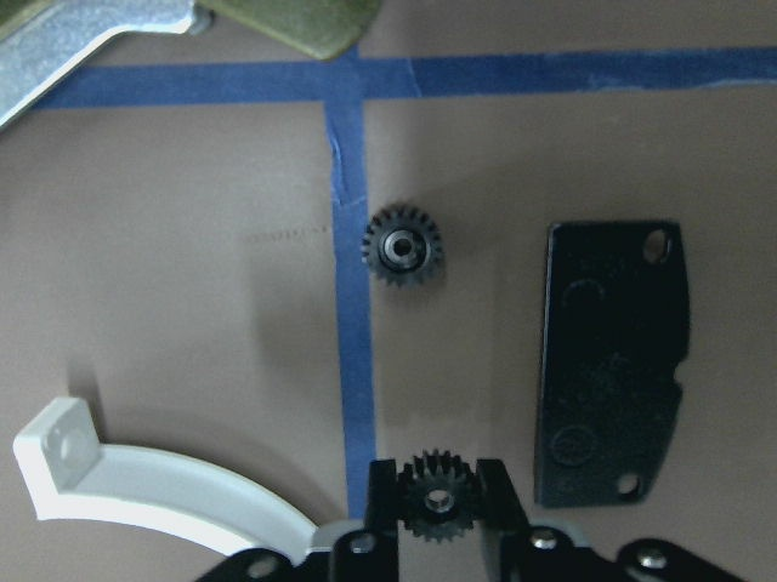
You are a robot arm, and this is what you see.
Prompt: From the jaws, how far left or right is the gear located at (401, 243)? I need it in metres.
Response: left: 0.010 m

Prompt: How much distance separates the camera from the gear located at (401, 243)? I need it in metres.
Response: around 0.153 m

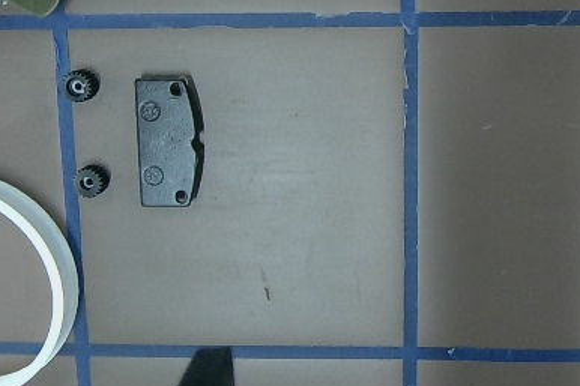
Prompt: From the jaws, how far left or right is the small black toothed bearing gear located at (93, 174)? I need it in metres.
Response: left: 0.219 m

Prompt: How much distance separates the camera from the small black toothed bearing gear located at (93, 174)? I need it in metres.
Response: around 0.484 m

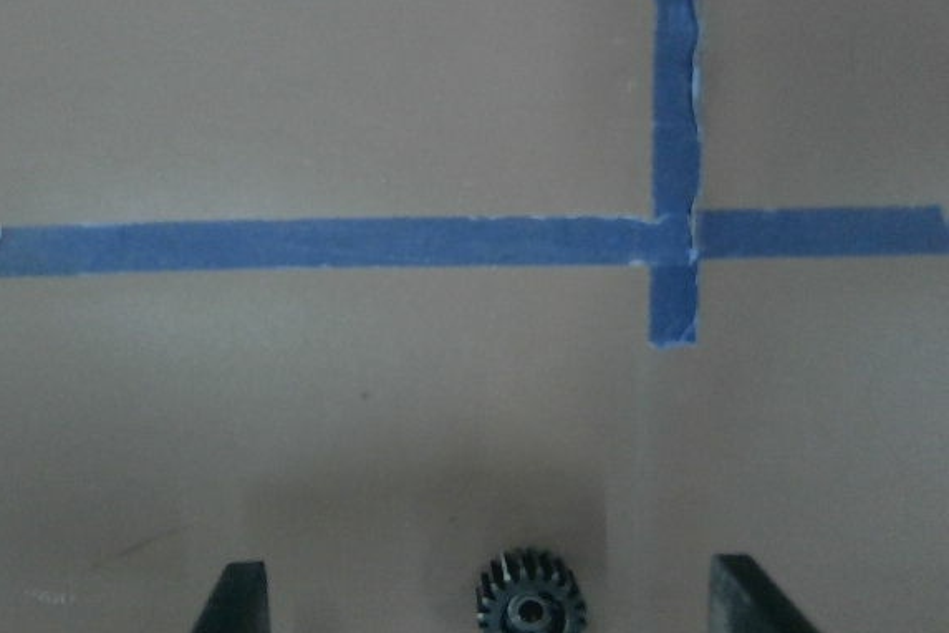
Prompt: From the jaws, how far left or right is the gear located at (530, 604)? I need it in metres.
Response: right: 0.010 m

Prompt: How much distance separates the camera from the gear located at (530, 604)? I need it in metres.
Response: around 0.158 m

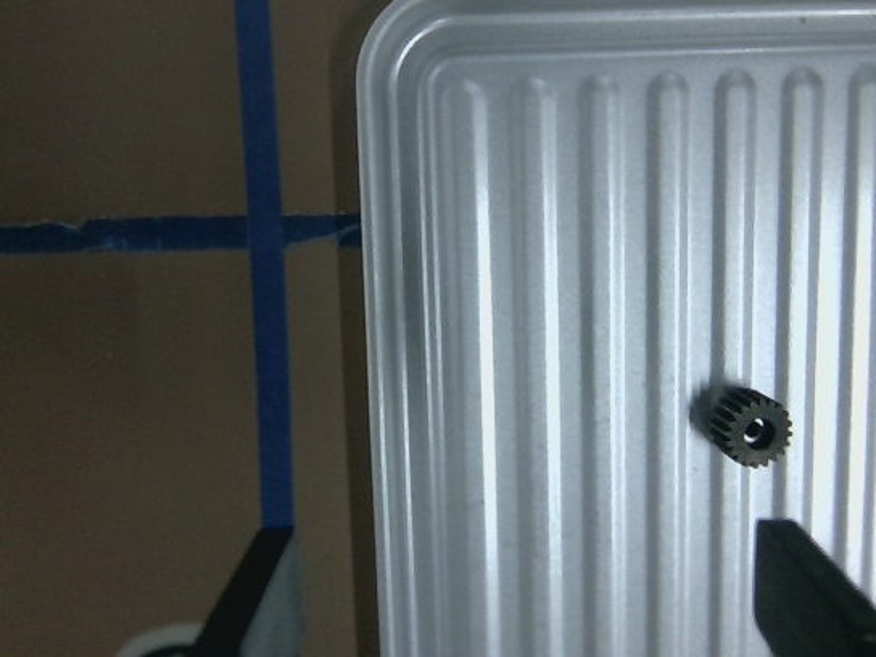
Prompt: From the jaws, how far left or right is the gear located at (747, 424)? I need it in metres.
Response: right: 0.072 m

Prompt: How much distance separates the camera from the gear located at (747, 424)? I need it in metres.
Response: around 0.224 m

